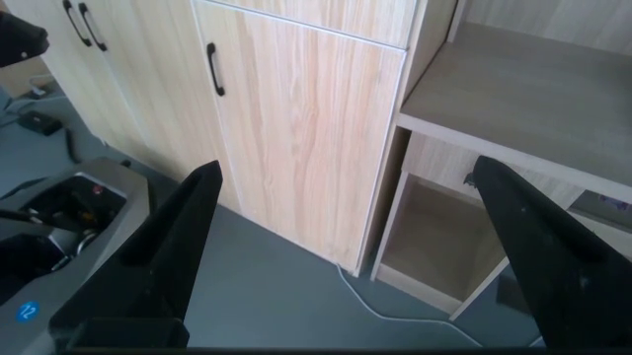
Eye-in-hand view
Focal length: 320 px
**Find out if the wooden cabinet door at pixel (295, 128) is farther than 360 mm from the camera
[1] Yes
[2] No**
[1] Yes

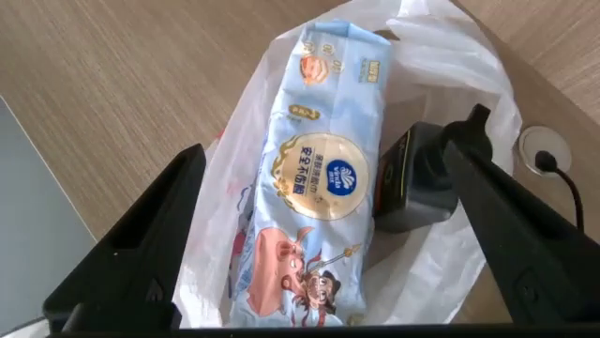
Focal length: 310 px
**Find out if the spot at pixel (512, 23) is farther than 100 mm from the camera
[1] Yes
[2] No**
[1] Yes

